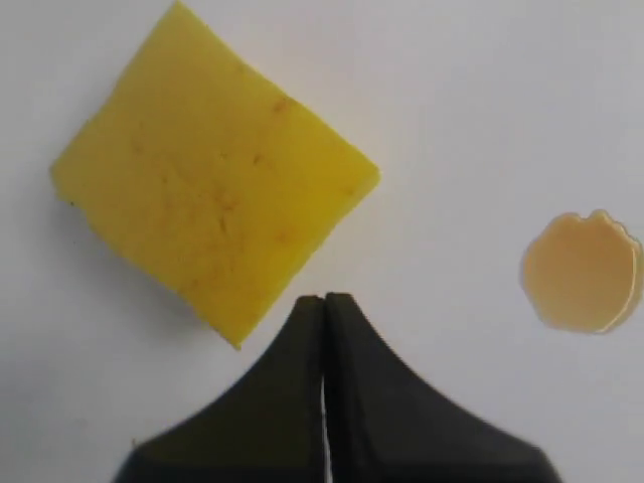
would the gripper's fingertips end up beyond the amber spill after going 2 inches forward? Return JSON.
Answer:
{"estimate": false}
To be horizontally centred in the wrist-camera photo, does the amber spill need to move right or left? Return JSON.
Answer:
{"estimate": "left"}
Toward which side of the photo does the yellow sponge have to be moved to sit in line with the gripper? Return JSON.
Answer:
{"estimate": "right"}
